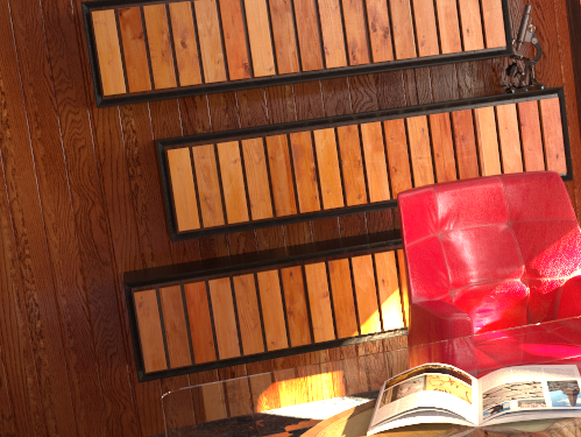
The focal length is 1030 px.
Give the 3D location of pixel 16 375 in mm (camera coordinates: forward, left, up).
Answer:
(4214, 1091, -627)

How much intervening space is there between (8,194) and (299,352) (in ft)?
4.29

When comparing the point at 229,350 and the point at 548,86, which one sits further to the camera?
the point at 548,86

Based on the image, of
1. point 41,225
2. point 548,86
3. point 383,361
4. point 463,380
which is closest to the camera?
point 463,380

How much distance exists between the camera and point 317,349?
13.4ft

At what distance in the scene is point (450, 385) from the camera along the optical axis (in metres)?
2.07

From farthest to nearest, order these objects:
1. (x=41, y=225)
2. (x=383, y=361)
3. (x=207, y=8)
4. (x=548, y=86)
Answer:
(x=548, y=86) > (x=41, y=225) > (x=207, y=8) > (x=383, y=361)

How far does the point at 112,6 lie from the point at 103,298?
1179 mm

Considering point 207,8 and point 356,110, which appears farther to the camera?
point 356,110

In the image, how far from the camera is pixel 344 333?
4078mm

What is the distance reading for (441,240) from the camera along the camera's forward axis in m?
3.32

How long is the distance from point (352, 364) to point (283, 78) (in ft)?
5.72

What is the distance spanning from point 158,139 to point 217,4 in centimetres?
60

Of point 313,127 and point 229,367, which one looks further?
point 229,367

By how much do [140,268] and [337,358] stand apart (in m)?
0.91

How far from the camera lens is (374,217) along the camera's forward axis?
4.38 meters

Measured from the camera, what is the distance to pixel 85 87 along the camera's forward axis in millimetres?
4159

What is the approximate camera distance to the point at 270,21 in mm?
3955

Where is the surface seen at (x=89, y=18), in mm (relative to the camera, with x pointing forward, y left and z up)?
(3853, 743, 742)

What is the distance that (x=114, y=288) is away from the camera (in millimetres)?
4244

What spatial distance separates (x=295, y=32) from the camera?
397 centimetres

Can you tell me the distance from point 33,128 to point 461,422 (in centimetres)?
269

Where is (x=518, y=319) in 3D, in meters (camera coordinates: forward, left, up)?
(3.38, -0.75, -0.33)
